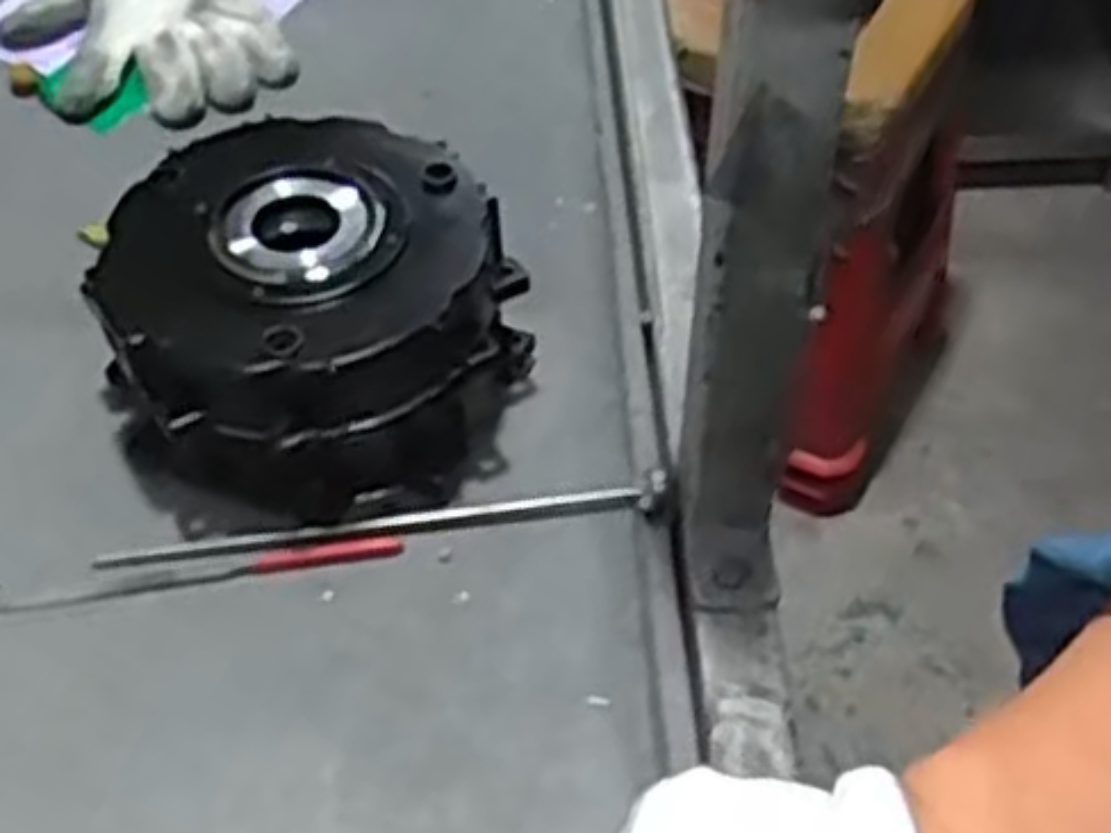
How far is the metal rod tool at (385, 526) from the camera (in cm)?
69.9
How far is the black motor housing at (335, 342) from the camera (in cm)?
71.3
